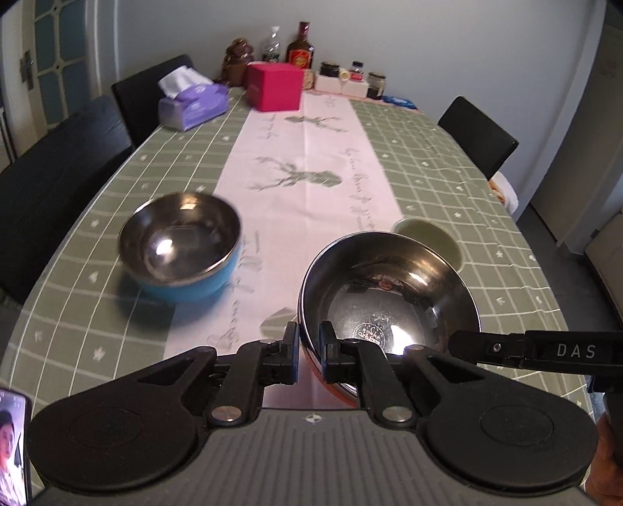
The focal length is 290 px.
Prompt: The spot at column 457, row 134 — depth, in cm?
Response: 79.4

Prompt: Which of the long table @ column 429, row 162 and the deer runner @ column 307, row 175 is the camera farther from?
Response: long table

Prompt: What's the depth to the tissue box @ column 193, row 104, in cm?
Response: 53.9

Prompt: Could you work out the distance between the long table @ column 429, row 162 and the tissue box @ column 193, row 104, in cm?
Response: 55.4

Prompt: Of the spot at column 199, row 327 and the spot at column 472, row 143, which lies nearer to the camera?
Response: spot at column 199, row 327

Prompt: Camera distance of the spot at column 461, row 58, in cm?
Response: 84.0

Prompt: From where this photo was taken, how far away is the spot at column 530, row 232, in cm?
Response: 190.9

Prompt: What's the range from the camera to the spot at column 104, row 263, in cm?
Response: 29.8

